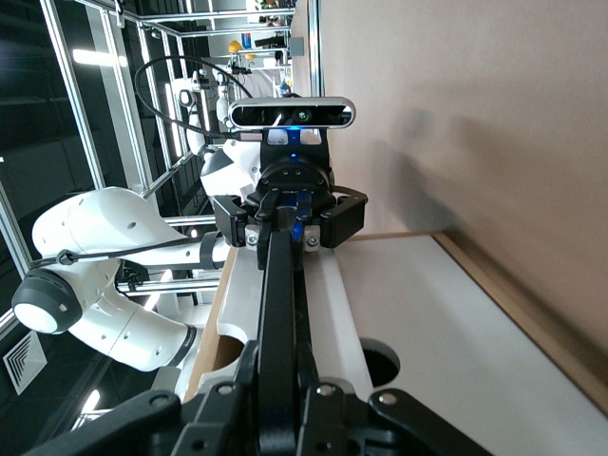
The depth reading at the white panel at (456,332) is 9in.
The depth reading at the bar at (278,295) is 7in.
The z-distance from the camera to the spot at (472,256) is 12in.
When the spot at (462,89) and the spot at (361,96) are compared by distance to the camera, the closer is the spot at (462,89).
